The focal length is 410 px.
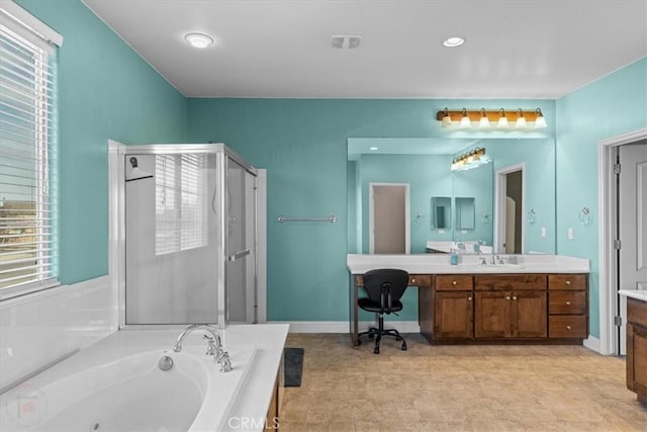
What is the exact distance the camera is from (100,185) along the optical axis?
254 cm

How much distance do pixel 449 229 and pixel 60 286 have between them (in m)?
3.60

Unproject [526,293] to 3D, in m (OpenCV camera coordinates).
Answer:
(1.98, 0.76, 4.01)

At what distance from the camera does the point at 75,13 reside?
2314mm

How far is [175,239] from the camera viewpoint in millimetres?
2793

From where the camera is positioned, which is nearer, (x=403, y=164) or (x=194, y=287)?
(x=194, y=287)

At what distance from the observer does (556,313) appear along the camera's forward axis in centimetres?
402

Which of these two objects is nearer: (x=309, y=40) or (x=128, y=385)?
(x=128, y=385)

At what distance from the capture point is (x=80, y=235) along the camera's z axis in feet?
7.63

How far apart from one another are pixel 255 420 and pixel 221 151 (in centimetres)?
174

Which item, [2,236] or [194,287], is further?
[194,287]

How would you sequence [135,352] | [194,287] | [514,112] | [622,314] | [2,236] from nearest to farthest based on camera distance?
[2,236] → [135,352] → [194,287] → [622,314] → [514,112]

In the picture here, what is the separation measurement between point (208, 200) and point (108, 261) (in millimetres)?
728

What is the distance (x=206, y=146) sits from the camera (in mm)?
2711

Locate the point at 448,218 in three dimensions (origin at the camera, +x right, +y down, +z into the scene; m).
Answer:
(1.35, 0.02, 4.45)

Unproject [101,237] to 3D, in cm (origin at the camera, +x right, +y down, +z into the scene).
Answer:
(-138, 13, 255)

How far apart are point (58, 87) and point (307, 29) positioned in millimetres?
1543

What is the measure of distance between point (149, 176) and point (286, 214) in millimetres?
1873

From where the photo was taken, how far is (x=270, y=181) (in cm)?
446

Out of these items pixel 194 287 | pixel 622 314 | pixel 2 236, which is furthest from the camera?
pixel 622 314

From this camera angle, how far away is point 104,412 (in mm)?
1959

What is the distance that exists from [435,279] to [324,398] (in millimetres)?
1661

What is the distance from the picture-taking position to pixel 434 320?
397cm
